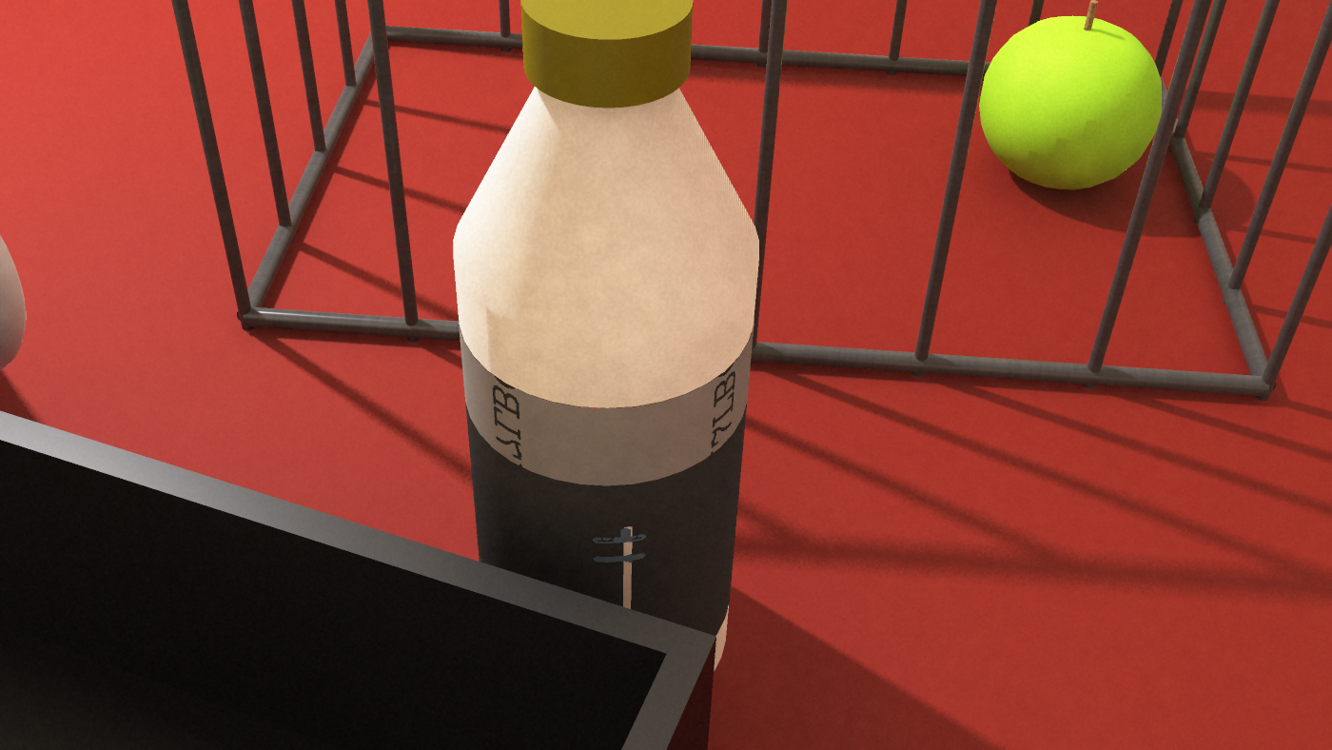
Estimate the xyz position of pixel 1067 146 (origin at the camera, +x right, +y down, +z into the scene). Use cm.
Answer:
(13.5, -7.7, 48.5)

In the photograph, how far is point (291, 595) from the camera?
297 millimetres

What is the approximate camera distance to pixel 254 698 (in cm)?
33.1

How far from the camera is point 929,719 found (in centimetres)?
34.5

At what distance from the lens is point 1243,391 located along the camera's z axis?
1.416 feet

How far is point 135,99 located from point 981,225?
1.046 ft

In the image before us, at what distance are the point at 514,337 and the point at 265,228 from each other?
0.25 meters

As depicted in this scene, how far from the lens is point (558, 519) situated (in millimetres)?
296

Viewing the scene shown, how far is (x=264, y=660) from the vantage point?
1.043 ft

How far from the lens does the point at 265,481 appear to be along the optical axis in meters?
0.40

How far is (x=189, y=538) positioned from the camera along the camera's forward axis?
298mm

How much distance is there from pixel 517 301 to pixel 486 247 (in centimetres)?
1.2

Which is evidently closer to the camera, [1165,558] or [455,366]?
[1165,558]

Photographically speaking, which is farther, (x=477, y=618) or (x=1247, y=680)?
(x=1247, y=680)

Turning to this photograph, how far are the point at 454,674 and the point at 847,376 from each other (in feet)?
0.61

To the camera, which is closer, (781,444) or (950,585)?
(950,585)

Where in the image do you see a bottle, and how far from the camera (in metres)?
[609, 322], 0.261 metres

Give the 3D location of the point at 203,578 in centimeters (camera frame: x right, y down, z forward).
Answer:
(-9.8, 4.3, 30.6)
